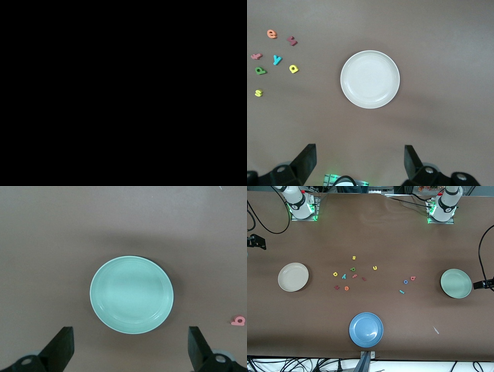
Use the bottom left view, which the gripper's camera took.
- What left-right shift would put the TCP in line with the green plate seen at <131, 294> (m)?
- Left 0.022 m.
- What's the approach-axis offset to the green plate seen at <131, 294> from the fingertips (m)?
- ~0.312 m.
